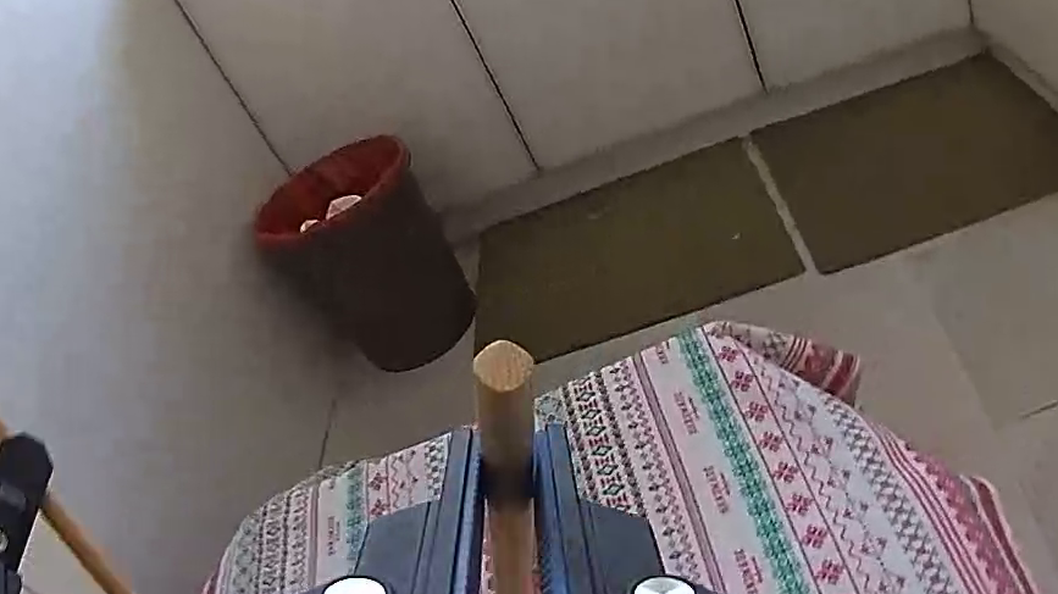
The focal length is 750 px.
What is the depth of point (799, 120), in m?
1.210
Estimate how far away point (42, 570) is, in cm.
46.4
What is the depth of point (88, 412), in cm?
69.4
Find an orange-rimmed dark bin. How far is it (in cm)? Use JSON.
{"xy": [376, 264], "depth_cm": 105.2}
